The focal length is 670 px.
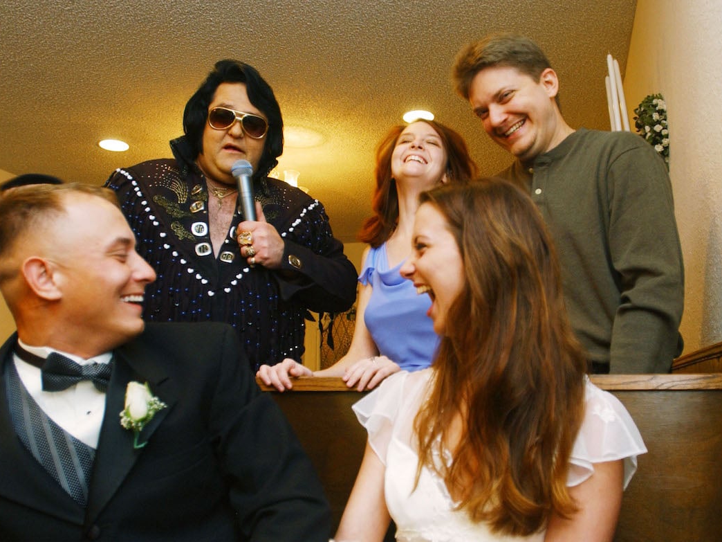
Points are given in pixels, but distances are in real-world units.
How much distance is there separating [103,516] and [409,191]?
138 centimetres

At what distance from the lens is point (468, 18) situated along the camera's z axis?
137 inches

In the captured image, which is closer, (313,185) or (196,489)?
(196,489)

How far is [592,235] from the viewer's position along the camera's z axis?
1821 mm

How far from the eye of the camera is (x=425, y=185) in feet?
7.22

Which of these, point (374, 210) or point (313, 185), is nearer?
point (374, 210)

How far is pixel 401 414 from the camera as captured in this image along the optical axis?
1399mm

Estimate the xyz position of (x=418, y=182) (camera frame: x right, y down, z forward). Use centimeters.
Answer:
(19, -29, 219)

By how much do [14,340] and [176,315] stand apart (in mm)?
608

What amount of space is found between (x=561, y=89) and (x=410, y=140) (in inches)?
97.1

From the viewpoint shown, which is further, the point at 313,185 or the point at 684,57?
the point at 313,185

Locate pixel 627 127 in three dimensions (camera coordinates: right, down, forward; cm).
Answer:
(99, -54, 251)

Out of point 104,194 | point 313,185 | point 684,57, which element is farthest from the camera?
point 313,185

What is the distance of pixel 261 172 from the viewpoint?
2.20m

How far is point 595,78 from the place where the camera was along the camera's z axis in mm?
4150

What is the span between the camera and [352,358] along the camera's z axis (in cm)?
210

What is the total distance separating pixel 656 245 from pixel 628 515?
0.66m

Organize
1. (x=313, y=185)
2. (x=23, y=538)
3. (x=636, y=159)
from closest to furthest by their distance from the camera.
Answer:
1. (x=23, y=538)
2. (x=636, y=159)
3. (x=313, y=185)

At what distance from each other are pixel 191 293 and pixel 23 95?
3.17 m

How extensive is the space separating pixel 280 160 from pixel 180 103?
1331mm

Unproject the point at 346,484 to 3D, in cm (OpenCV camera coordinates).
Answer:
(-4, 52, 162)

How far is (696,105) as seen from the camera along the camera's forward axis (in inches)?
80.6

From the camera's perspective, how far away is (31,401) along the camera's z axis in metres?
1.25
